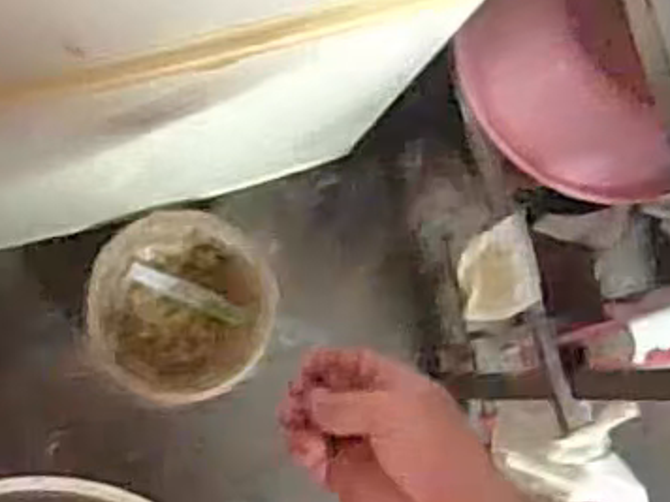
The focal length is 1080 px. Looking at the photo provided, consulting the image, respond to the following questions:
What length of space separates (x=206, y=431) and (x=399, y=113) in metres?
0.46

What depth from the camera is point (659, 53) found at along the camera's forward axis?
653 mm

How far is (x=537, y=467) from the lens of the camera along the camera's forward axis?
0.94 metres

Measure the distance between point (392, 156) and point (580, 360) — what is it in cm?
44.0

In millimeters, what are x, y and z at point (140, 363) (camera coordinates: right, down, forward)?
(-240, 139, 1327)

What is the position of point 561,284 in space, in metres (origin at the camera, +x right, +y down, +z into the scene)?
(0.257, 0.038, 1.226)

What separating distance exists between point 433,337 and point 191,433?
0.33 meters

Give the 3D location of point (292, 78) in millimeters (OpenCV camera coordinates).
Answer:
(-46, -187, 1167)

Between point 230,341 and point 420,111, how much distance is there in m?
0.37

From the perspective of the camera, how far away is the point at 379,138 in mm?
1349

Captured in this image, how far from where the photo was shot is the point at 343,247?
139.5 centimetres

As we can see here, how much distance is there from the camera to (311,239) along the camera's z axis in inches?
55.07

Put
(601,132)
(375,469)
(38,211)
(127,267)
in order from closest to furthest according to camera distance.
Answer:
1. (375,469)
2. (601,132)
3. (38,211)
4. (127,267)

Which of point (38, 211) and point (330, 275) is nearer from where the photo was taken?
point (38, 211)

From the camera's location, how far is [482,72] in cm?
94.6

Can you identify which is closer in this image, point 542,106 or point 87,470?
point 542,106

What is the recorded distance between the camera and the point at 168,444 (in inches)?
52.68

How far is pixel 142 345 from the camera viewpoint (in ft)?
4.36

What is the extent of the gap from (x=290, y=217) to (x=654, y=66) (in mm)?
779

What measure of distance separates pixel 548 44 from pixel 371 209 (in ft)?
1.66

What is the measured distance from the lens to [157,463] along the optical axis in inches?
52.54

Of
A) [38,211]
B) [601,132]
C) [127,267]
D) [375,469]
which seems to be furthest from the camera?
[127,267]
